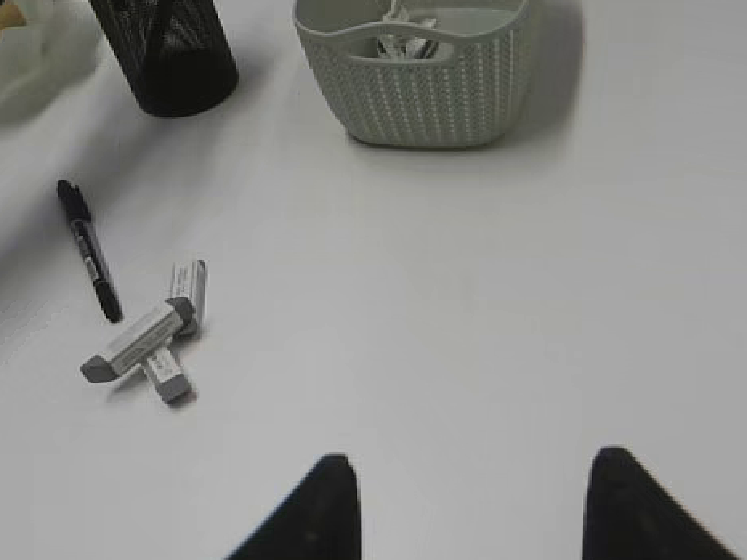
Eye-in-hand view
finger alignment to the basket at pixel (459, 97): Left: 0.002 metres; up: 0.013 metres.
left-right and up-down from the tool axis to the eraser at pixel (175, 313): Left: 0.156 metres; down: 0.087 metres.
